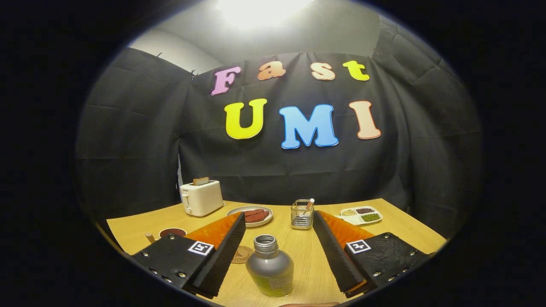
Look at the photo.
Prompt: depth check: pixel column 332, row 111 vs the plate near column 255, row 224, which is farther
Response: pixel column 332, row 111

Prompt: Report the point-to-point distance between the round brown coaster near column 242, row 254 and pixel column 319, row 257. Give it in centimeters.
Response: 18.4 cm

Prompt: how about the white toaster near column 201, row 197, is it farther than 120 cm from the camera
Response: no

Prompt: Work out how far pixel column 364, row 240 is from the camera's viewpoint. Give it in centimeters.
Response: 6.7 cm

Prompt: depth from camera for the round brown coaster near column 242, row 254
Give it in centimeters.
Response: 25.1 cm

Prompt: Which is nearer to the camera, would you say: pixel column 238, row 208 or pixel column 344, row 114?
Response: pixel column 238, row 208

